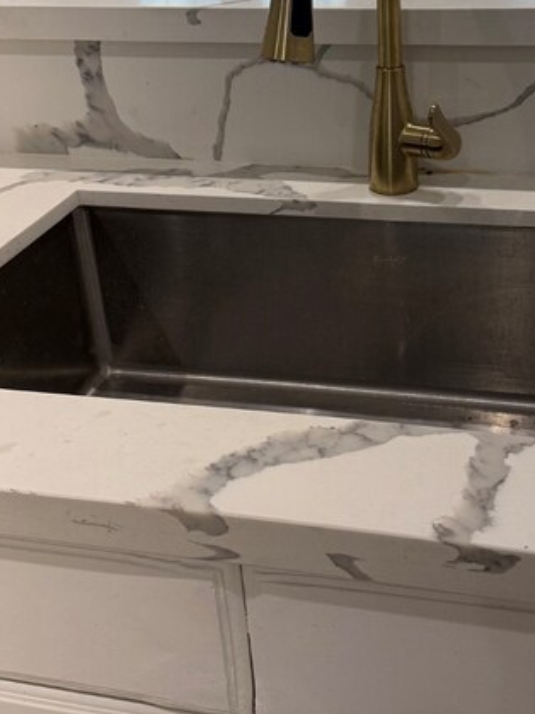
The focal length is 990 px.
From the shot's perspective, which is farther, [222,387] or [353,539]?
[222,387]

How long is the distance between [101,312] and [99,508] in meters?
0.54

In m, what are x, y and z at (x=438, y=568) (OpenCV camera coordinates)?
(0.11, 0.13, 0.64)

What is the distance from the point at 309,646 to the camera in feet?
2.40

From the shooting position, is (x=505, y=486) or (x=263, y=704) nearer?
(x=505, y=486)

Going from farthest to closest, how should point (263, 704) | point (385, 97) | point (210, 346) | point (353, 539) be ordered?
point (210, 346)
point (385, 97)
point (263, 704)
point (353, 539)

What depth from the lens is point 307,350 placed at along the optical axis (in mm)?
1163

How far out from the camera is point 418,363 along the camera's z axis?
1126 mm

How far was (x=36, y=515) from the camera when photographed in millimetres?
717

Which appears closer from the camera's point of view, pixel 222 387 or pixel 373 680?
pixel 373 680

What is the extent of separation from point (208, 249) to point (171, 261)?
0.16ft

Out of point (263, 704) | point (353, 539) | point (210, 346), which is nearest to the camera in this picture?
point (353, 539)

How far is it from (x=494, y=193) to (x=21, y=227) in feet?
1.67

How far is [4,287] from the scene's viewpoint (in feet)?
3.40

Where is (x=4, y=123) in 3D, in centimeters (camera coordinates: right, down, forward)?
(-33, -29, 124)

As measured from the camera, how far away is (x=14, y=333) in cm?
107

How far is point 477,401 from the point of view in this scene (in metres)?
1.11

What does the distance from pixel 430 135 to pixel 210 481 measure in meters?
0.48

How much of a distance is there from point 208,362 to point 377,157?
12.8 inches

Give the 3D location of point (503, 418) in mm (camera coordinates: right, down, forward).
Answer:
(260, 67, 1093)

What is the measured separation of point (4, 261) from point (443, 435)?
527 mm

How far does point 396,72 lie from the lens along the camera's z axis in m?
1.00

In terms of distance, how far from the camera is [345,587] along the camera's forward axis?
69cm
